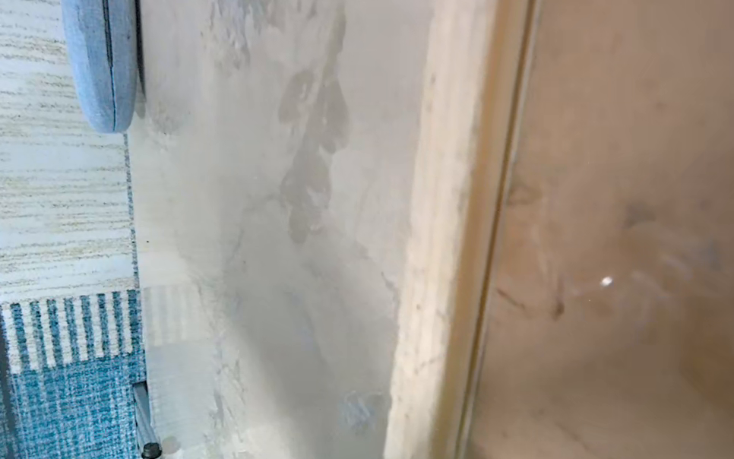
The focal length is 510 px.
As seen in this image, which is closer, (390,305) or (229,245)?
(390,305)

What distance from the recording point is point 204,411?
329 millimetres

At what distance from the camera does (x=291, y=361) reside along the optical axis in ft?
0.669

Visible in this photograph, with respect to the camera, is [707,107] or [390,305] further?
[390,305]

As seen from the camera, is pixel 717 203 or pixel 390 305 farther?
pixel 390 305

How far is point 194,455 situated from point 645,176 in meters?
0.375

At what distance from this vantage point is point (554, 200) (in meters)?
0.080

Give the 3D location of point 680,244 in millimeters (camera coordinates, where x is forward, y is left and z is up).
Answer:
(63, -41, -2)

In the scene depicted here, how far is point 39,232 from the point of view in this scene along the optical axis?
51.4 cm

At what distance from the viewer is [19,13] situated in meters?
0.468

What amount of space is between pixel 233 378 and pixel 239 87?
0.136 meters

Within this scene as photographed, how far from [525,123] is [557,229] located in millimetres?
17

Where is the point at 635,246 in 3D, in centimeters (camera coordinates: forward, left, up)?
(6.9, -3.8, -0.2)

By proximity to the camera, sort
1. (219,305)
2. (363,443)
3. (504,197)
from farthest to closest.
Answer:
1. (219,305)
2. (363,443)
3. (504,197)

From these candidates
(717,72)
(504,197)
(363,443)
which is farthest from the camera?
(363,443)

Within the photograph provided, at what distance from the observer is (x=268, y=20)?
0.191m

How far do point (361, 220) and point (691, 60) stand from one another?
99 millimetres

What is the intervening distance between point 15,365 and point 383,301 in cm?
52.8

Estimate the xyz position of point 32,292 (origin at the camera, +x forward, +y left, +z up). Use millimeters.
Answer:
(525, 311, -60)

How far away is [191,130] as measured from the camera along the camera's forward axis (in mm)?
287

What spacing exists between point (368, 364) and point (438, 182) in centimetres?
7.9

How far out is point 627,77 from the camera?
0.225ft

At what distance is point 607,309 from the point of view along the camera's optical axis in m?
0.073
